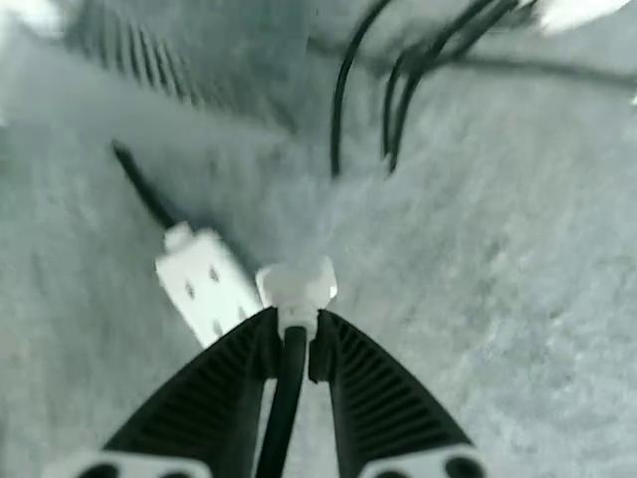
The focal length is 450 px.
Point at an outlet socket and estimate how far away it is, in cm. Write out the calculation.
Position in the image: (204, 284)
Endpoints: (170, 299), (233, 256)
Size in pixels = √((233 - 170)² + (299 - 256)²) = 76 px
True size ≈ 3.2 cm
Distance = focal length · true size / size in pixels = 450 · 3.2 / 76 = 18.9 cm
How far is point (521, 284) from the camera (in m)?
0.225
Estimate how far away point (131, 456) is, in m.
0.075
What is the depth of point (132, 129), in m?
0.204
